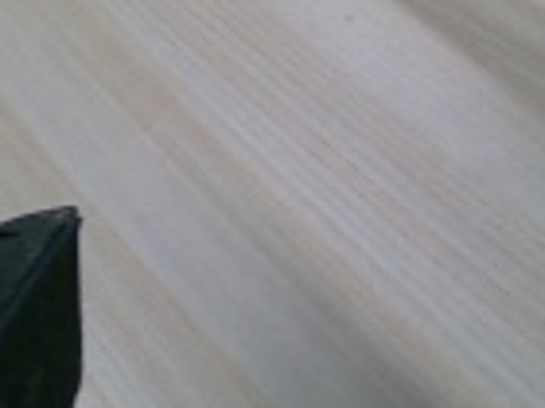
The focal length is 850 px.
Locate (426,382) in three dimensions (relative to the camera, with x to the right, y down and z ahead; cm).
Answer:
(2.7, 3.1, 14.8)

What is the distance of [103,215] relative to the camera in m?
0.177

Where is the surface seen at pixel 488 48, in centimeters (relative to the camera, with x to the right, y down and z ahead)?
(4.4, -3.2, 17.5)

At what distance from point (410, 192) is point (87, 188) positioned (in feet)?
0.225

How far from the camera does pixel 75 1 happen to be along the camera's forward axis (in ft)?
0.679

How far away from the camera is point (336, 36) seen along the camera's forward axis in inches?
7.27

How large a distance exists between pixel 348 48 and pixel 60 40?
70 mm

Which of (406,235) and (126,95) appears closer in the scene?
(406,235)

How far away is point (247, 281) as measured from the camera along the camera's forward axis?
16.3 cm

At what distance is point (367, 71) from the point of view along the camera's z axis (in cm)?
17.9

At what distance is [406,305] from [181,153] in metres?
0.058

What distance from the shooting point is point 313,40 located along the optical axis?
0.610ft

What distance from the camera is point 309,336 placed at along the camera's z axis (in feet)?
0.511

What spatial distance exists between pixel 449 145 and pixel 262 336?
2.05 inches

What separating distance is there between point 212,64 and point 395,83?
0.041 metres

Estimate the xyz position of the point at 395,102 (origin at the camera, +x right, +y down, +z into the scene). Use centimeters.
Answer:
(2.5, -2.1, 17.4)

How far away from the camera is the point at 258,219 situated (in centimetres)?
16.9

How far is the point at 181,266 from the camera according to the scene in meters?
0.168
